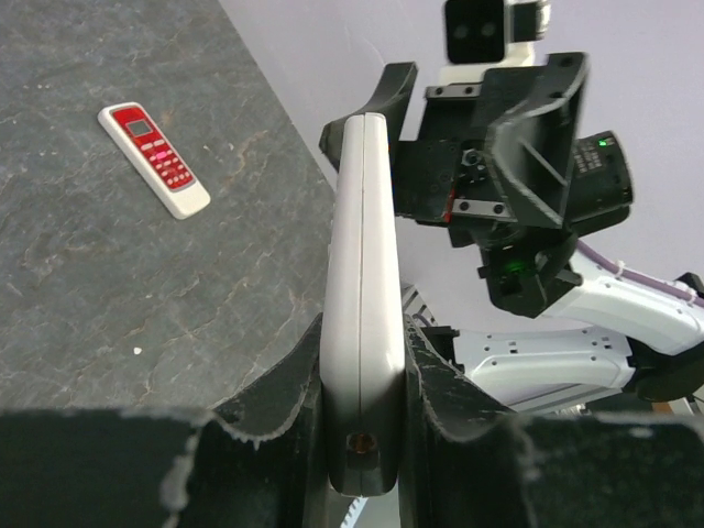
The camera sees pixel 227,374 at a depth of 47.8 centimetres.
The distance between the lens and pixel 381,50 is 76.7 centimetres.
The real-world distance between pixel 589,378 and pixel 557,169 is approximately 36.2 centimetres.
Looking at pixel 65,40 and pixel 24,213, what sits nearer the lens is pixel 24,213.
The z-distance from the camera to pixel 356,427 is 9.3 centimetres.
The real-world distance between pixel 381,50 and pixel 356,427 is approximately 77.5 centimetres.
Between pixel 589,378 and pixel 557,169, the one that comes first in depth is pixel 557,169.
